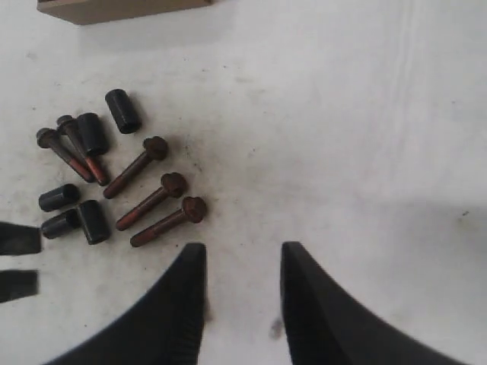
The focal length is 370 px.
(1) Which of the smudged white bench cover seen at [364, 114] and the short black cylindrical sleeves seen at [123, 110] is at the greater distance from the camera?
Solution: The short black cylindrical sleeves sits farther back.
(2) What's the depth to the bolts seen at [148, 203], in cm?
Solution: Looks like 28.9 cm.
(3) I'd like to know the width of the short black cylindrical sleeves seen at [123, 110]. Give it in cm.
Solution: Best guess: 1.9 cm.
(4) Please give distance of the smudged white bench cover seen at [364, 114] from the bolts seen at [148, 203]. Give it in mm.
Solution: 170 mm or so.
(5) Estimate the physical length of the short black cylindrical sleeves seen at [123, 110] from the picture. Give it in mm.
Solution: Around 38 mm long.
